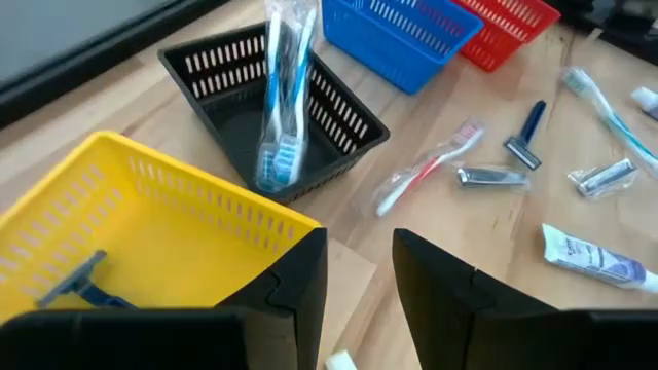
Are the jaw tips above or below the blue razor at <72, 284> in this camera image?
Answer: The jaw tips appear above the blue razor at <72, 284> in the camera image.
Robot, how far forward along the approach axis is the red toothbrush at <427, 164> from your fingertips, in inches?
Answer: 8.0 inches along the approach axis.
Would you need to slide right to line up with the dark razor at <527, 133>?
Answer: yes
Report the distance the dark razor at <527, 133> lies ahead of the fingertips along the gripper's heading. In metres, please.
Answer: 0.261 metres more.
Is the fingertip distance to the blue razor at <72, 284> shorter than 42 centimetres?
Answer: yes
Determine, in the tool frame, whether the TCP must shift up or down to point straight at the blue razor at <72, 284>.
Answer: In the gripper frame, pointing straight at the blue razor at <72, 284> requires the gripper to move down.
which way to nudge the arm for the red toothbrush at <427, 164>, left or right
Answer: That's right.
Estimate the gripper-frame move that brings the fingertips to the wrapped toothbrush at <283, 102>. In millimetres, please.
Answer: Move the gripper 49 millimetres to the left, 30 millimetres up and 170 millimetres forward.
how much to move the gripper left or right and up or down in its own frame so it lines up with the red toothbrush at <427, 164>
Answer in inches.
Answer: In the tool frame, pointing the fingers straight at the red toothbrush at <427, 164> calls for a shift of 3.1 inches to the right and 1.2 inches down.
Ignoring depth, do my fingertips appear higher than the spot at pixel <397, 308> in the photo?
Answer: Yes.
